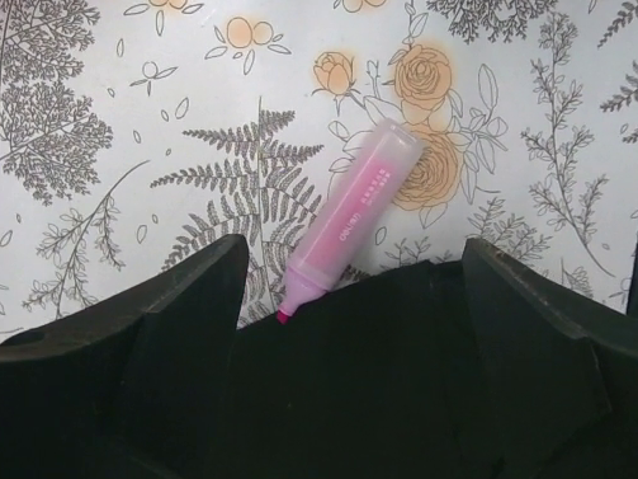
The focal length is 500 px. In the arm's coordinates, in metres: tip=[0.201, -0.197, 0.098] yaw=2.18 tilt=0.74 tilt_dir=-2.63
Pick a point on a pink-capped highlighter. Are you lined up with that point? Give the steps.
Pink-capped highlighter: pixel (367, 188)
Where the gripper would land if lowered vertically: (342, 206)
Error right in the image ≈ 0.011 m
Error up in the image ≈ 0.008 m
Image right, in the arm's axes = (cos(yaw), sin(yaw)) = (cos(2.18), sin(2.18)) = (-0.572, 0.820)
Image up, in the arm's axes = (-sin(yaw), cos(yaw)) = (-0.820, -0.572)
Move = error right * image right + error up * image up = 0.011 * (-0.572, 0.820) + 0.008 * (-0.820, -0.572) = (-0.013, 0.004) m
Target = tip + move = (0.201, -0.197) + (-0.013, 0.004) = (0.188, -0.193) m
Length of the move = sqrt((-0.013)^2 + 0.004^2) = 0.014 m
Lined up (within 0.02 m)? 0.014 < 0.02, so yes
